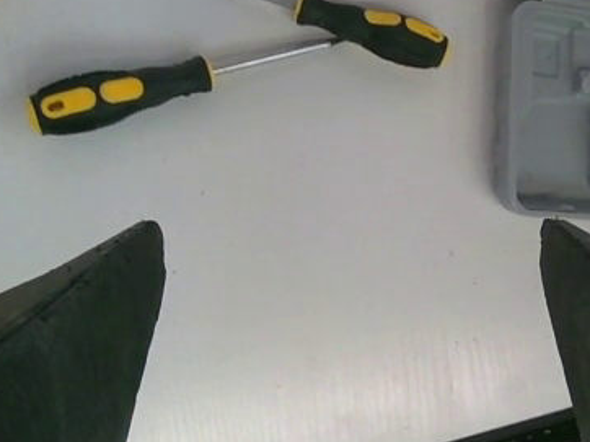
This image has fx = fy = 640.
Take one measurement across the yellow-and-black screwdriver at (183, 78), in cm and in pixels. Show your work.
Real size ≈ 15.2 cm
Opposite edges: (31, 116), (340, 39)
Apparent size = sqrt((340 - 31)^2 + (116 - 39)^2) = 318 px
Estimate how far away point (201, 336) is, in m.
0.31
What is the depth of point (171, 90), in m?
0.30
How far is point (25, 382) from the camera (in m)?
0.09
